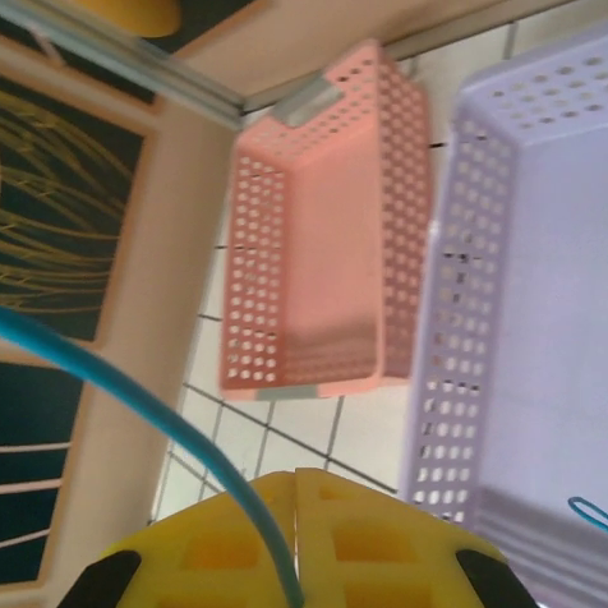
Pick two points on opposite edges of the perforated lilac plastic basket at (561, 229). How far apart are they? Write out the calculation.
Actual size: about 28.5 cm
Edge pixels: (542, 509), (580, 35)
Size in pixels = sqrt((580 - 542)^2 + (509 - 35)^2) = 476 px
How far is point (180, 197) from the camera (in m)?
0.771
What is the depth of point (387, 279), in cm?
36.9
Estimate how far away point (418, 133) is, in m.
0.435
